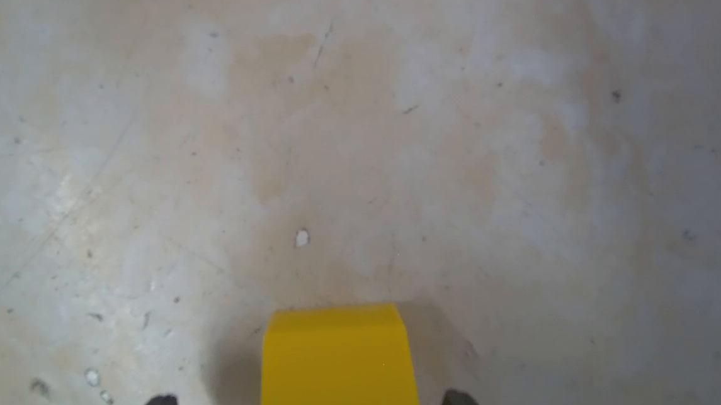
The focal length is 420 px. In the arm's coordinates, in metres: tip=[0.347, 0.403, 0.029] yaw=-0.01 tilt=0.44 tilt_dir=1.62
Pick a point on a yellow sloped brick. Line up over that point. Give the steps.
Yellow sloped brick: at (342, 389)
Spot straight below the gripper: (315, 398)
Offset right in the picture ≈ 0.005 m
Offset up in the picture ≈ 0.007 m
Picture right, in the arm's axes = (cos(yaw), sin(yaw)) = (cos(-0.01), sin(-0.01)) = (1.000, -0.010)
Picture up, in the arm's axes = (-sin(yaw), cos(yaw)) = (0.010, 1.000)
Move = offset right * picture right + offset up * picture up = 0.005 * (1.000, -0.010) + 0.007 * (0.010, 1.000) = (0.005, 0.007) m
New position = tip + move = (0.347, 0.403) + (0.005, 0.007) = (0.352, 0.410) m
Length of the move = sqrt(0.005^2 + 0.007^2) = 0.009 m
Already lined up (within 0.02 m)? 0.009 < 0.02, so yes
